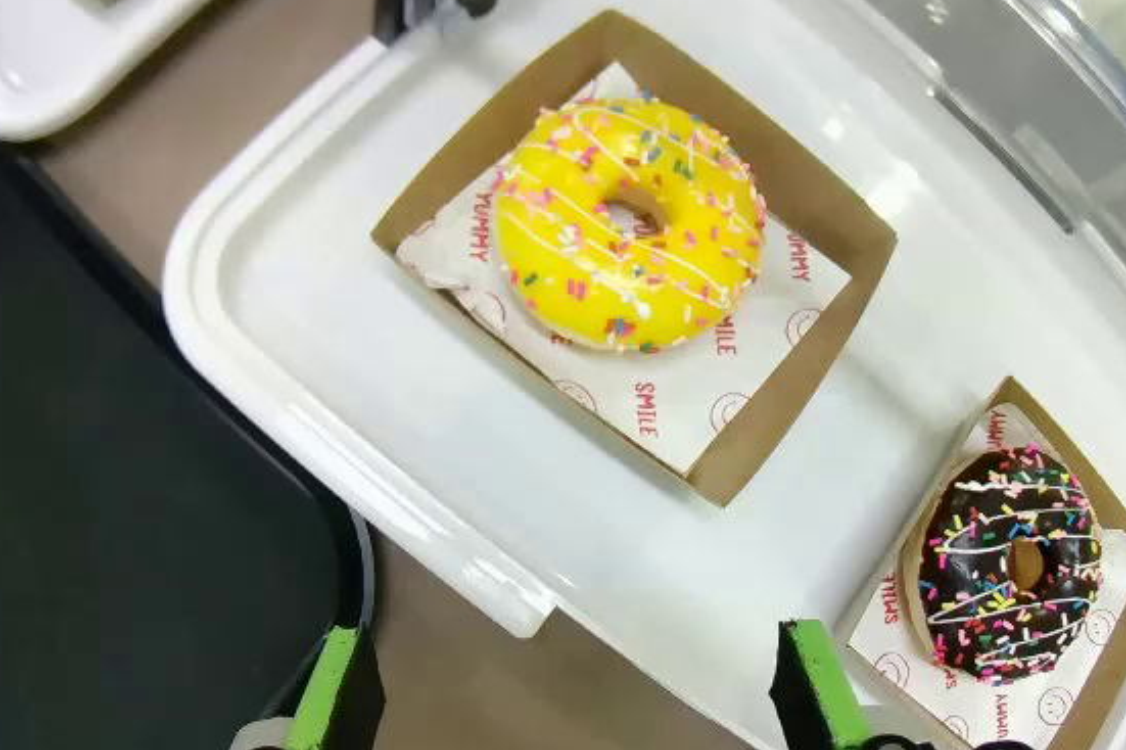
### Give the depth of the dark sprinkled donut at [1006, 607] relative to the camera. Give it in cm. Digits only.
24.1

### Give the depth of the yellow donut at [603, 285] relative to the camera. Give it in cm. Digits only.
22.8

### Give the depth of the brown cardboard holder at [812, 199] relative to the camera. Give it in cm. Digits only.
26.5

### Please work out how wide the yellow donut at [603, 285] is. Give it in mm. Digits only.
89

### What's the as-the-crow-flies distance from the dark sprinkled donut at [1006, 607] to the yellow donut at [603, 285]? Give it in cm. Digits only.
18.6

